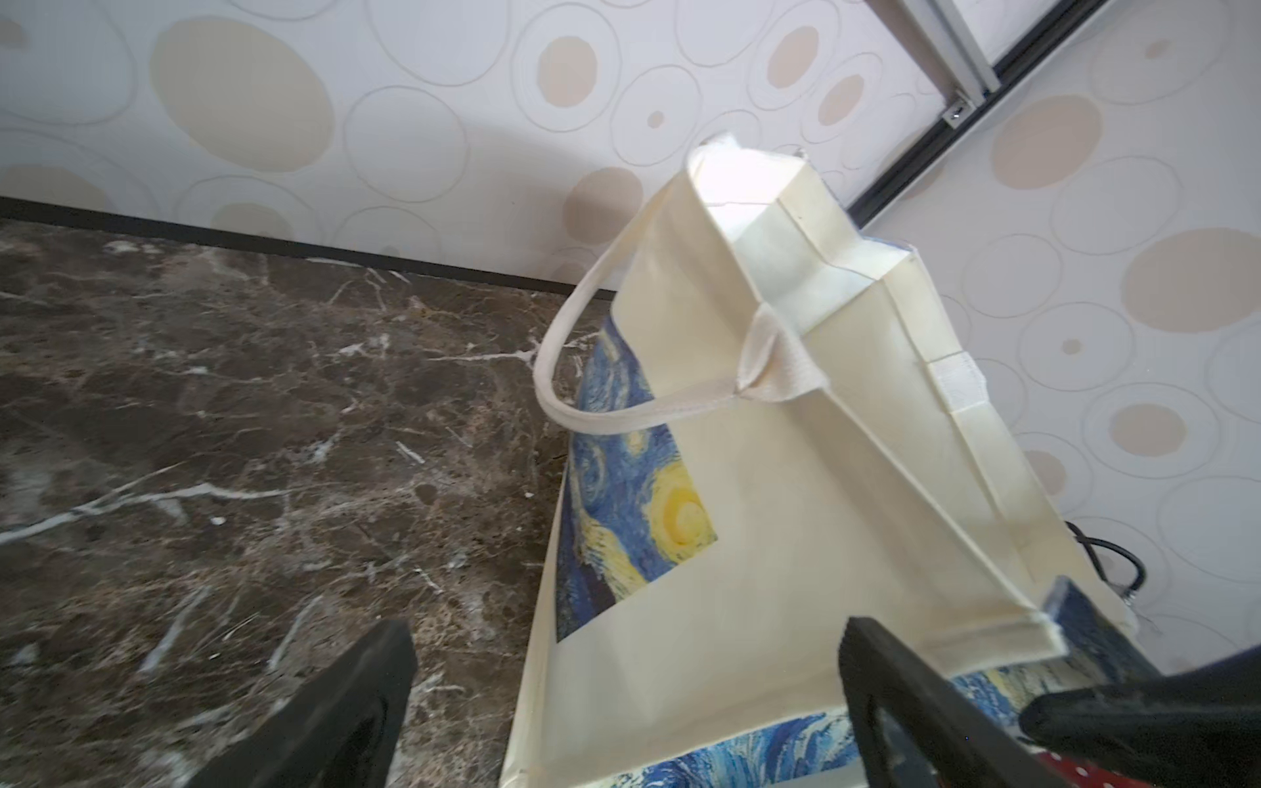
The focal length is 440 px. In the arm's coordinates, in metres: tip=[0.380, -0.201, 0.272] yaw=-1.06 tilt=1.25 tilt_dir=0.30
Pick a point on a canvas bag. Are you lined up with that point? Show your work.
Canvas bag: pixel (798, 477)
Where the gripper would land if lowered vertically: (387, 749)
Gap right in the image ≈ 0.079 m
Gap up in the image ≈ 0.063 m
Image right, in the arm's axes = (cos(yaw), sin(yaw)) = (cos(-1.06), sin(-1.06)) = (0.489, -0.872)
Image up, in the arm's axes = (-sin(yaw), cos(yaw)) = (0.872, 0.489)
Move = gap right × image right + gap up × image up = 0.079 × (0.489, -0.872) + 0.063 × (0.872, 0.489) = (0.094, -0.038) m
Goal = tip + move = (0.380, -0.201) + (0.094, -0.038) = (0.474, -0.239) m
Distance to move = √(0.094² + (-0.038)²) = 0.101 m
Lined up (within 0.02 m)? 0.101 ≥ 0.02, so no
